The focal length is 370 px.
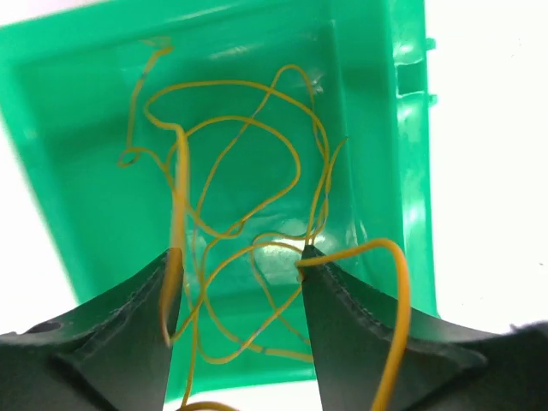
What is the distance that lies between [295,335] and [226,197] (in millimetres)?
89

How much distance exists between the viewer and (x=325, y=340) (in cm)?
10.5

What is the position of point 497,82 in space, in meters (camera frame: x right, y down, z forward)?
(0.101, -0.056, 0.175)

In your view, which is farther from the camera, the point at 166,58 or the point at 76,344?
the point at 166,58

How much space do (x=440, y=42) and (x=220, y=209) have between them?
0.128 metres

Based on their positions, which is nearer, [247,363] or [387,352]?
[387,352]

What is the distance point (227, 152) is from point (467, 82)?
4.55 inches

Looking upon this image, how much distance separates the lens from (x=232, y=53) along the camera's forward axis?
16.8 cm

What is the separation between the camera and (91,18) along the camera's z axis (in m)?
0.097

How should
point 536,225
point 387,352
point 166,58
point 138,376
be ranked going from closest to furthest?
point 387,352, point 138,376, point 166,58, point 536,225

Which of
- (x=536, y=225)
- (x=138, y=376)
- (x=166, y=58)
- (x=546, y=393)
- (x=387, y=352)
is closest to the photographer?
(x=546, y=393)

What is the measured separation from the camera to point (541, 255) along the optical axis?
0.669 ft

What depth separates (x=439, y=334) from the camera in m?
0.063

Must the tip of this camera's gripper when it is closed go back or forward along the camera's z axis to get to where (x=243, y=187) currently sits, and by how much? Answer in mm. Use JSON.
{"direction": "forward", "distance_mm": 41}

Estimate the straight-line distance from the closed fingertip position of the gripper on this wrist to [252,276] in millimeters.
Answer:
61

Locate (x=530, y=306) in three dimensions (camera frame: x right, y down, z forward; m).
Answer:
(0.141, 0.056, 0.214)

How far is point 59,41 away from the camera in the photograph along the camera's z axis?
9.8 cm

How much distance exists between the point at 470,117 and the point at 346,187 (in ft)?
0.213

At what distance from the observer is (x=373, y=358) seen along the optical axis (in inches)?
2.65

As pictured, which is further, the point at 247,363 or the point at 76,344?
the point at 247,363

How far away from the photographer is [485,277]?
20.9cm

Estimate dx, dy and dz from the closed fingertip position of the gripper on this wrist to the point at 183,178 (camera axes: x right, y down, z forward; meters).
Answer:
(-0.032, -0.033, 0.034)

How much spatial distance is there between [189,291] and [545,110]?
198 millimetres

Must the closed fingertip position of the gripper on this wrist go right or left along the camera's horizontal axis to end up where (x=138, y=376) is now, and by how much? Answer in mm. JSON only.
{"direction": "left", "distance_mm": 18}

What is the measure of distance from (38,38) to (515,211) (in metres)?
0.217

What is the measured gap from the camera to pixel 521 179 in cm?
19.0

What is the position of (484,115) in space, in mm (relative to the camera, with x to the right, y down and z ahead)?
(98, -42, 180)
